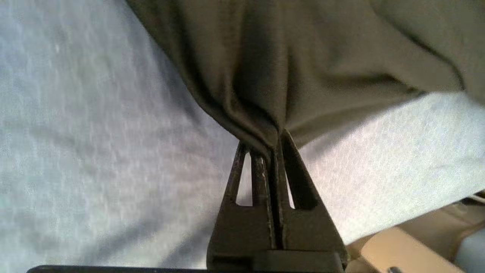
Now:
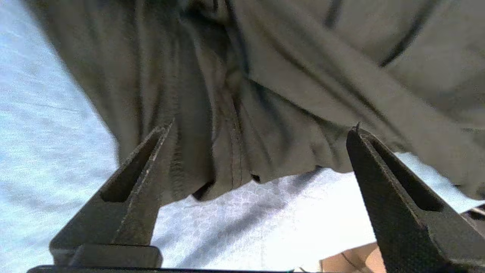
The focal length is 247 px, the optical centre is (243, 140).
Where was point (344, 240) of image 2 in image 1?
[360, 222]
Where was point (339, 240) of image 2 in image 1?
[354, 221]
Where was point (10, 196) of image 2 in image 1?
out of view
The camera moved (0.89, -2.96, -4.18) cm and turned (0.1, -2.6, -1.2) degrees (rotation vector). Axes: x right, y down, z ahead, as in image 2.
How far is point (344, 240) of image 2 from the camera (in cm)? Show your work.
Match in image 1: (360, 222)
Lens distortion: small
Without the rotation = (360, 222) rotated by (-0.1, 2.6, 1.2) degrees = (372, 227)
Disparity in x = 372 - 344 = 28 px
Pixels from centre = 372 - 243 = 129 px
Depth = (focal length × move right - pixels from centre × move ahead) / disparity = (247 × 0.89 - 129 × (-4.18)) / 28 = (219.83 - (-539.22)) / 28 = 759.05 / 28 = 27.1 cm
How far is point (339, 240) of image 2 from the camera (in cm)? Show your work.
Match in image 1: (354, 221)
Lens distortion: small
Without the rotation = (354, 221) rotated by (-0.1, 2.6, 1.2) degrees = (366, 226)
Disparity in x = 366 - 339 = 27 px
Pixels from centre = 366 - 243 = 123 px
Depth = (focal length × move right - pixels from centre × move ahead) / disparity = (247 × 0.89 - 123 × (-4.18)) / 27 = (219.83 - (-514.14)) / 27 = 733.97 / 27 = 27.2 cm
